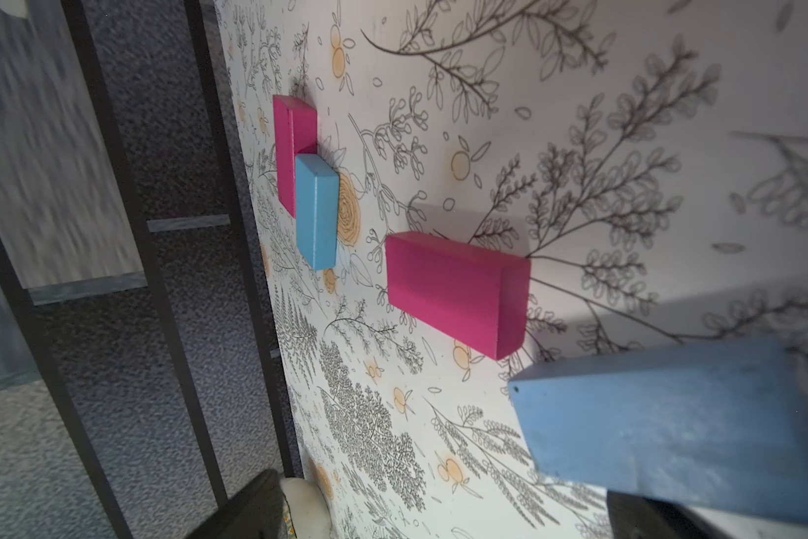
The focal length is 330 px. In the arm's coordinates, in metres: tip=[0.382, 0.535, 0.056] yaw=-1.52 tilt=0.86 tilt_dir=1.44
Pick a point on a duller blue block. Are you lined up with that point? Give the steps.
Duller blue block: at (720, 452)
Spot straight below the gripper: (528, 422)
Error right in the picture ~ 0.052 m
Error up in the picture ~ 0.031 m (measured parallel to the ground, though from here the point appears below the landing spot)
Picture right, in the arm's axes = (cos(yaw), sin(yaw)) = (cos(-1.52), sin(-1.52)) = (0.051, -0.999)
Picture up, in the arm's axes = (-sin(yaw), cos(yaw)) = (0.999, 0.051)
Move = error right * picture right + error up * picture up = 0.052 * (0.051, -0.999) + 0.031 * (0.999, 0.051) = (0.034, -0.050) m
Target = tip + move = (0.382, 0.535) + (0.034, -0.050) = (0.416, 0.485) m
Distance to move = sqrt(0.034**2 + (-0.050)**2) = 0.060 m
Lined up (within 0.02 m)? 0.060 >= 0.02, so no
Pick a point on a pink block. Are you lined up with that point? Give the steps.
Pink block: at (458, 286)
Spot straight below the gripper: (528, 422)
Error right in the picture ~ -0.021 m
Error up in the picture ~ 0.047 m
Picture right, in the arm's axes = (cos(yaw), sin(yaw)) = (cos(-1.52), sin(-1.52)) = (0.051, -0.999)
Picture up, in the arm's axes = (-sin(yaw), cos(yaw)) = (0.999, 0.051)
Move = error right * picture right + error up * picture up = -0.021 * (0.051, -0.999) + 0.047 * (0.999, 0.051) = (0.046, 0.023) m
Target = tip + move = (0.382, 0.535) + (0.046, 0.023) = (0.428, 0.558) m
Distance to move = sqrt(0.046**2 + 0.023**2) = 0.051 m
Lined up (within 0.02 m)? 0.051 >= 0.02, so no
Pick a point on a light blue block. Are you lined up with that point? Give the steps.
Light blue block: at (317, 179)
Spot straight below the gripper: (528, 422)
Error right in the picture ~ -0.132 m
Error up in the picture ~ 0.078 m
Picture right, in the arm's axes = (cos(yaw), sin(yaw)) = (cos(-1.52), sin(-1.52)) = (0.051, -0.999)
Picture up, in the arm's axes = (-sin(yaw), cos(yaw)) = (0.999, 0.051)
Move = error right * picture right + error up * picture up = -0.132 * (0.051, -0.999) + 0.078 * (0.999, 0.051) = (0.071, 0.136) m
Target = tip + move = (0.382, 0.535) + (0.071, 0.136) = (0.453, 0.671) m
Distance to move = sqrt(0.071**2 + 0.136**2) = 0.153 m
Lined up (within 0.02 m)? 0.153 >= 0.02, so no
